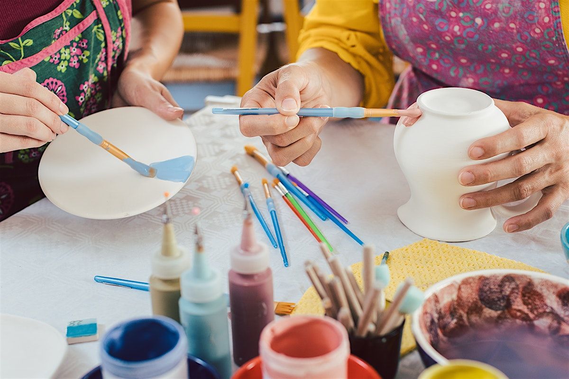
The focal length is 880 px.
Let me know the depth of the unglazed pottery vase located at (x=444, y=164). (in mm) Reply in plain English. 834 millimetres, roughly.
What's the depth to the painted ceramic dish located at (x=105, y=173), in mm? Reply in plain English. 947 millimetres, roughly.
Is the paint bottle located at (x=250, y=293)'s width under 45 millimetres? yes
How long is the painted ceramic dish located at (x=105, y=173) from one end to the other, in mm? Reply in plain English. Probably 171 millimetres.
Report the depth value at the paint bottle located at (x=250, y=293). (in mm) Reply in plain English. It's 679 millimetres away.
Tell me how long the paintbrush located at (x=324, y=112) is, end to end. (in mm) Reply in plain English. About 207 millimetres, I think.
